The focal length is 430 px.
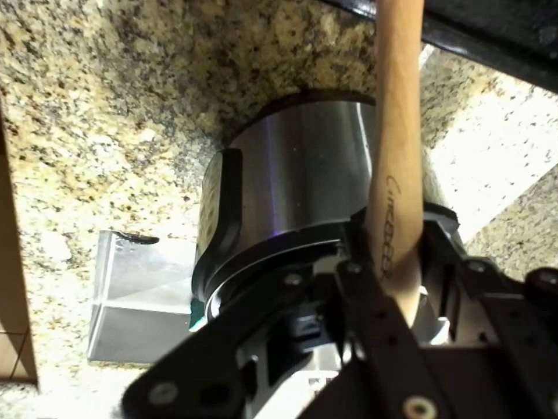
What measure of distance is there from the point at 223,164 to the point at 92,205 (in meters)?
0.243

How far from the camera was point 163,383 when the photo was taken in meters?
0.085

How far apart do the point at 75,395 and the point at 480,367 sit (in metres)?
1.220

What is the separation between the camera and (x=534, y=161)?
1.650ft

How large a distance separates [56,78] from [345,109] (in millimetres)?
261

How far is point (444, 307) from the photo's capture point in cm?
13.8

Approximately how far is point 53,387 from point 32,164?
0.767m

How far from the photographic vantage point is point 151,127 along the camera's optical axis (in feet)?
1.473

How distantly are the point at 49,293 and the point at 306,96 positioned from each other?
1.783ft

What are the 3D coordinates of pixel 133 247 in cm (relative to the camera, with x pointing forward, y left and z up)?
(88.5, 28.9, -7.5)

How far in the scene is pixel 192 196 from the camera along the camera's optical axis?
0.534 m

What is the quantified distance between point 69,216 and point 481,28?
0.501 meters

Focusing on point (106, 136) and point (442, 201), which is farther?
point (106, 136)

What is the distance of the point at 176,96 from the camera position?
42.1 centimetres

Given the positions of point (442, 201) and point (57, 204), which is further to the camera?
point (57, 204)

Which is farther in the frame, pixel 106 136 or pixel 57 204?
pixel 57 204

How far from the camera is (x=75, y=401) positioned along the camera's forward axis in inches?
44.78

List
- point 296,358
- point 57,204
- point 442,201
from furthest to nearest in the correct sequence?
point 57,204 → point 442,201 → point 296,358

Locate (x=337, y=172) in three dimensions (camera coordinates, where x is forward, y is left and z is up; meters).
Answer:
(0.328, -0.046, 0.029)

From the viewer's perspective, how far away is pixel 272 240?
0.990ft

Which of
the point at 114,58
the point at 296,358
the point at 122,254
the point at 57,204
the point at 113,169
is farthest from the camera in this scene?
the point at 122,254

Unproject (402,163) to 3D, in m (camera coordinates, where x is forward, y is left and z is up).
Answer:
(0.155, -0.046, 0.017)

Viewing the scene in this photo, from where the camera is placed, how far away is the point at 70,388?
1.055m
